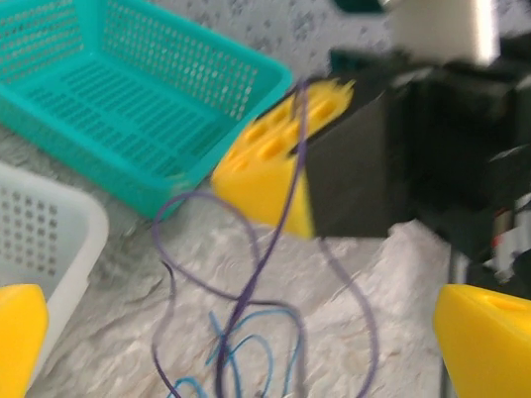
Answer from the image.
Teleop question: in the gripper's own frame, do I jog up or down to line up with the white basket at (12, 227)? It's down.
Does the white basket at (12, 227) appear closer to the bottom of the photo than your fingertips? No.
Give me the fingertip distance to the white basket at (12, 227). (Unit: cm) Close to 28.5 centimeters.
